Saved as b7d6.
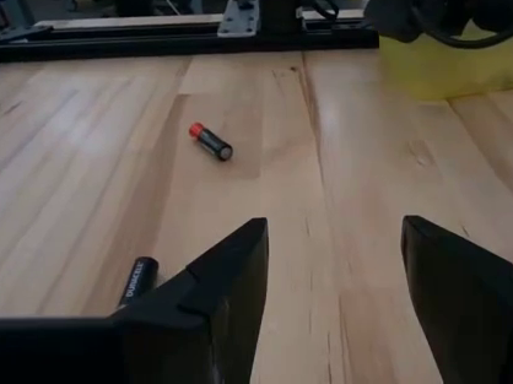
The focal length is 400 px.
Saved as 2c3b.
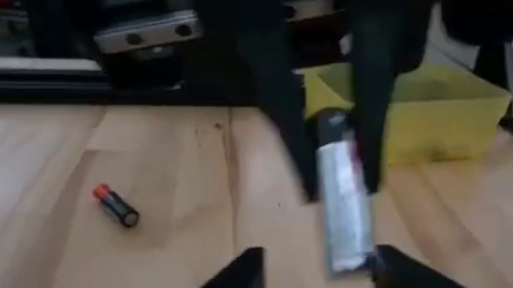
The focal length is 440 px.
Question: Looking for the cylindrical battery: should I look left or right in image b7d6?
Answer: Left.

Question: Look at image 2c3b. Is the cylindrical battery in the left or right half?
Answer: Right.

